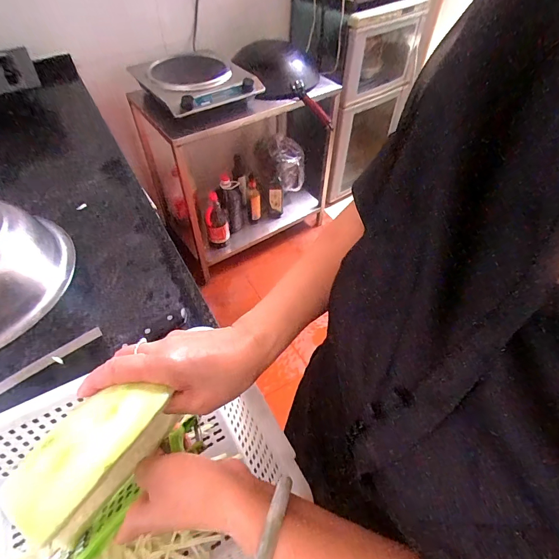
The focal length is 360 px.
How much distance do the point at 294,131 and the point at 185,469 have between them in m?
1.642

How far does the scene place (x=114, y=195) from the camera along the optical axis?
0.849 m

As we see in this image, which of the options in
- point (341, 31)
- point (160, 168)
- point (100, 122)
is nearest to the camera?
point (100, 122)

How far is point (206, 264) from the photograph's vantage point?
5.437ft

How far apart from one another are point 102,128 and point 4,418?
3.601 ft

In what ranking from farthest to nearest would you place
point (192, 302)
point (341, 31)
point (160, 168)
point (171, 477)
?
point (160, 168) > point (341, 31) > point (192, 302) > point (171, 477)

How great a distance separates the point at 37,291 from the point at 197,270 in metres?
1.104

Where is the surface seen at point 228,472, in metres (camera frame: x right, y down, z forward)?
(-0.039, 0.146, 0.269)

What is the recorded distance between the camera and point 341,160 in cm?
194.7

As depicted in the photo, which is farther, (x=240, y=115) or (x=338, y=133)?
(x=338, y=133)

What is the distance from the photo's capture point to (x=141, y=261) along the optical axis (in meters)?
0.666

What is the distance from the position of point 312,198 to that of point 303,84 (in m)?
0.627

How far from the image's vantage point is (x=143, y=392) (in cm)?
27.0

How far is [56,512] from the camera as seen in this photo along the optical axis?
8.86 inches

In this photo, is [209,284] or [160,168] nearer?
[209,284]

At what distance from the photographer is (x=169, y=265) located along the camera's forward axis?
667 millimetres

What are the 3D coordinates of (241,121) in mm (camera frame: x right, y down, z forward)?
(-134, -562, 1265)

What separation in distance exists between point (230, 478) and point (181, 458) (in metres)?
0.041

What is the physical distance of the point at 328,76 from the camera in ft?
4.980

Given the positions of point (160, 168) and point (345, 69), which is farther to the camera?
point (160, 168)

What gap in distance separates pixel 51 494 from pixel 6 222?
55.7 centimetres

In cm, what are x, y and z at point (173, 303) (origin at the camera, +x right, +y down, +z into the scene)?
(-18.2, 4.2, 61.4)

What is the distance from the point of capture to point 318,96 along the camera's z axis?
1404 millimetres
